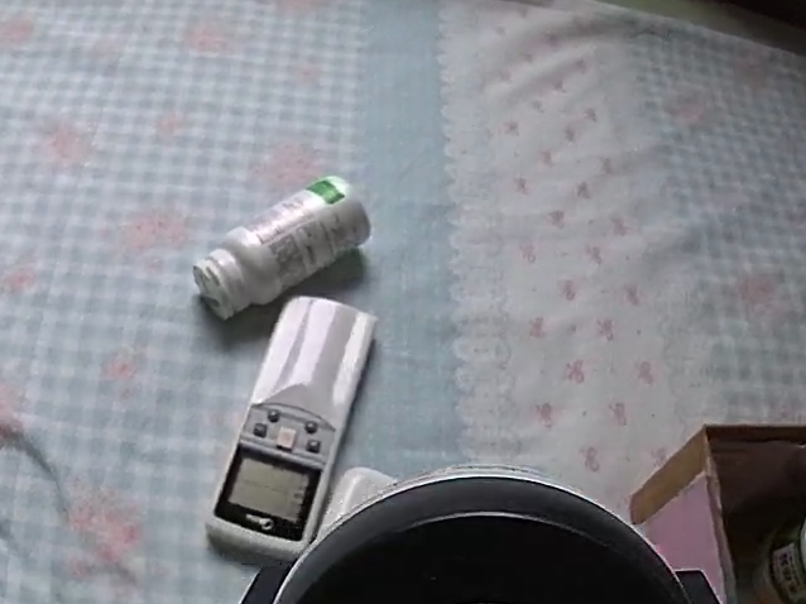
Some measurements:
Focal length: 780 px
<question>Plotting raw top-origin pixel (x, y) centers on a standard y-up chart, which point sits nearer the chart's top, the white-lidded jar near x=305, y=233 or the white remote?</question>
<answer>The white remote</answer>
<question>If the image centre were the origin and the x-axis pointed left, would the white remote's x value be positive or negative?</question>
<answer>Positive</answer>
